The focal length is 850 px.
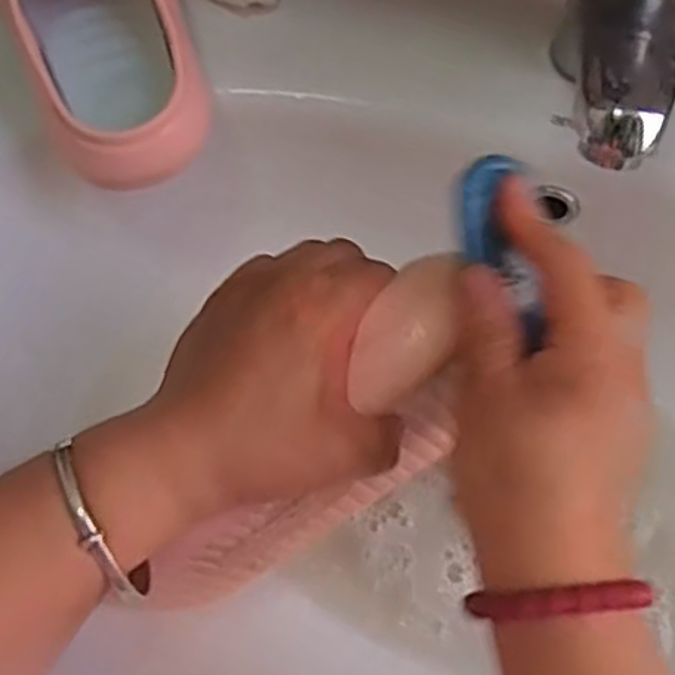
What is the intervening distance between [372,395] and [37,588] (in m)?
0.13

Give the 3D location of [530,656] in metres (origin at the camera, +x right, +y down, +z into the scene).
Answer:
(0.055, 0.091, 0.272)

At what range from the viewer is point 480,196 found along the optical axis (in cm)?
31.3

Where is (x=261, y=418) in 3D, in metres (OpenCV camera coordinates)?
(-0.027, 0.027, 0.300)

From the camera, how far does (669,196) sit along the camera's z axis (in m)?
0.43

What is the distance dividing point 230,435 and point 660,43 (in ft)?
0.73

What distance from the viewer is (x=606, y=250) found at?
444 millimetres

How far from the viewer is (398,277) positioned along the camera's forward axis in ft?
1.12

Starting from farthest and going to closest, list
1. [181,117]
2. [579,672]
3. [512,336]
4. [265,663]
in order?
1. [265,663]
2. [181,117]
3. [512,336]
4. [579,672]

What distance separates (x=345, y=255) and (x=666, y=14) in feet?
0.53

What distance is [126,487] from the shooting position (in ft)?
0.95

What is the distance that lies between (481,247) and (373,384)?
6.5cm

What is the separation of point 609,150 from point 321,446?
148 millimetres

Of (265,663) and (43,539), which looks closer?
(43,539)

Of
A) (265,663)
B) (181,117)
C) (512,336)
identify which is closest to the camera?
(512,336)

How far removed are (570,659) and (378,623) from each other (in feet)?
0.68

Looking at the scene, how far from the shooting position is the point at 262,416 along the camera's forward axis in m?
0.30

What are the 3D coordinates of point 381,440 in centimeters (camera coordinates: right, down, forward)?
(1.5, 3.6, 32.4)

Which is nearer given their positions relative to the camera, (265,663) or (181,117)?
(181,117)

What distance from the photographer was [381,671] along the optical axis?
0.45 metres

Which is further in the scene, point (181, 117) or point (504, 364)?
point (181, 117)

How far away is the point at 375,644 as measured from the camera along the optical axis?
455 millimetres

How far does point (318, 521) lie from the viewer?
0.39 meters
